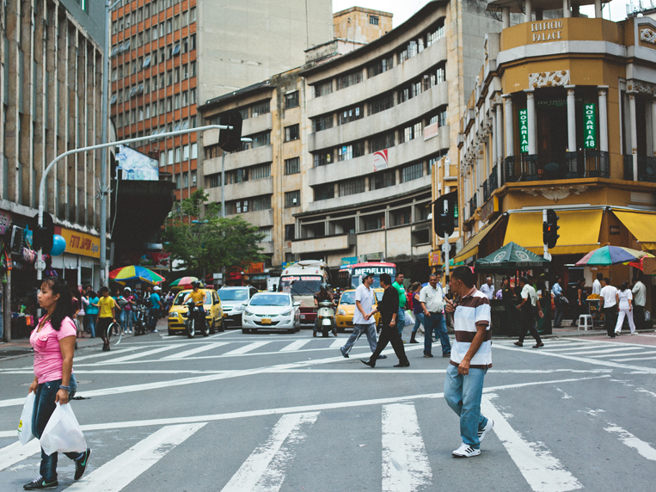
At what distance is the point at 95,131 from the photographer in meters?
41.0

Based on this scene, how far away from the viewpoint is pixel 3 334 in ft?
77.7

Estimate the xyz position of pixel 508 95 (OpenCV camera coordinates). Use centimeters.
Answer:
(710, -593, 3098)

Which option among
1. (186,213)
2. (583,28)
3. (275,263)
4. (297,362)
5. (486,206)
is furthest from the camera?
(275,263)

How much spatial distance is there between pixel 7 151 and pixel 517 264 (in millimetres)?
17699

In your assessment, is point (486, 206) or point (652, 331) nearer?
point (652, 331)

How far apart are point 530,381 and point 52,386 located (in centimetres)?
848

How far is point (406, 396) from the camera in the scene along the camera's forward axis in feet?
36.2

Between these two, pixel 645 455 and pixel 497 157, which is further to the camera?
pixel 497 157

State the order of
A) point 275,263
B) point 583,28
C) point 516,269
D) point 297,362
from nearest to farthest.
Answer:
point 297,362
point 516,269
point 583,28
point 275,263

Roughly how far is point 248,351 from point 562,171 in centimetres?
1592

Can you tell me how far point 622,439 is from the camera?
777cm

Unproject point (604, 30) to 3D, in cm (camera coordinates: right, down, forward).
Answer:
(1065, -829, 3034)

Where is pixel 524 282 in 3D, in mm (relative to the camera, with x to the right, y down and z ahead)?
(5110, 949, 20446)

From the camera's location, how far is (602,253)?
83.2 feet

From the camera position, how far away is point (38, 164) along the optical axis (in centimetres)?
3040

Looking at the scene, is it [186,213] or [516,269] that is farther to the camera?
[186,213]

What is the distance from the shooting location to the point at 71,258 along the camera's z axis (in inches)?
1411

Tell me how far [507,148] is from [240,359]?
56.7ft

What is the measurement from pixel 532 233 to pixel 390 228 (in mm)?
33098

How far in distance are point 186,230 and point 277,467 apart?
56026 millimetres

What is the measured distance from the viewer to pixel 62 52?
34047mm

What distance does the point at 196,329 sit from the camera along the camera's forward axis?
2740cm
